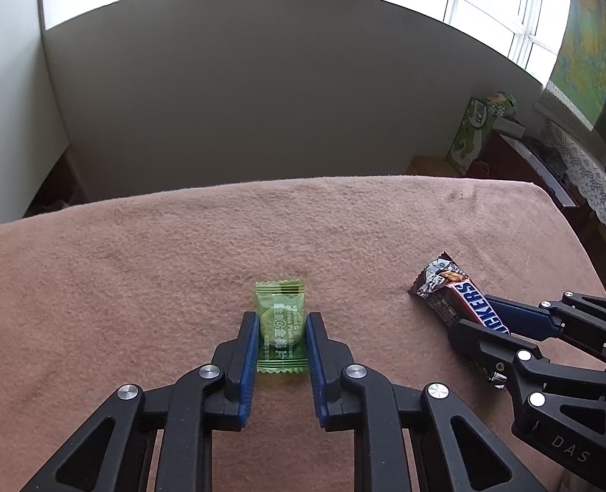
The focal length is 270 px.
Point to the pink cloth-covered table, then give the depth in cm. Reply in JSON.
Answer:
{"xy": [134, 266], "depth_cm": 13.4}

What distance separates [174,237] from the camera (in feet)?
0.50

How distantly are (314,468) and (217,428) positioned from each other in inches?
2.17

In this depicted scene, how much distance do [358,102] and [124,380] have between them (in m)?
0.69

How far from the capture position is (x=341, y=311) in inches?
5.37

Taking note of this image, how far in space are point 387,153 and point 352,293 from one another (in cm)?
69.7

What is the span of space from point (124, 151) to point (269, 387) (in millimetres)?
661

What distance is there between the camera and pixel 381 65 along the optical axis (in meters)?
0.52

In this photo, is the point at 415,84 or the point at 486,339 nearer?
the point at 486,339

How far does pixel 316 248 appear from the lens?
0.525 feet

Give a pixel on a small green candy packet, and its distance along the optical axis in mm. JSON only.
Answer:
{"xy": [279, 295], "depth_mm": 129}

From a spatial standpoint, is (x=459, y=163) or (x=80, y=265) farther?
(x=459, y=163)

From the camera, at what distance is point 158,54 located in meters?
0.39

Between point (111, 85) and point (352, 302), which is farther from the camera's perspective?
point (111, 85)

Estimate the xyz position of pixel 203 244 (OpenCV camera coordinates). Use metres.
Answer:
(-0.058, -0.001, 0.151)

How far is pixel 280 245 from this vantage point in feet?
0.52

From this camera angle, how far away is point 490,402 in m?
0.11

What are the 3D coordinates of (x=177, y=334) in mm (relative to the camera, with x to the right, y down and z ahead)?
(-60, 43, 115)

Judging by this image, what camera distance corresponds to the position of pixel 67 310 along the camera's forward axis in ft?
0.35

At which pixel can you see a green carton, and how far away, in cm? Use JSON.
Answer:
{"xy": [475, 134], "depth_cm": 65.0}
